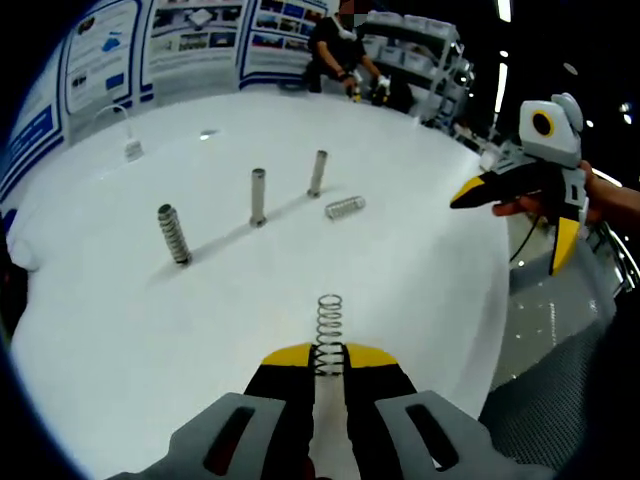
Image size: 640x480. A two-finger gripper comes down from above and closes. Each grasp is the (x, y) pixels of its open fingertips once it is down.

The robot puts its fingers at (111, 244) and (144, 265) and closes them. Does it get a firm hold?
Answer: No

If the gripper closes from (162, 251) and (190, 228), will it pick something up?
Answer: Yes

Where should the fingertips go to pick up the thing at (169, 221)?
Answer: [[154, 230], [200, 247]]

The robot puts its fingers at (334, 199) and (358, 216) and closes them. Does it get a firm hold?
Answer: Yes

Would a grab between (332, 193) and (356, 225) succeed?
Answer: No

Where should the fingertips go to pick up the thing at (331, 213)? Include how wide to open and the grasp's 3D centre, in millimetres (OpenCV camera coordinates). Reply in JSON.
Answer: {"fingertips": [[315, 214], [370, 203]], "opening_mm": 83, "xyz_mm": [26, -44, 249]}

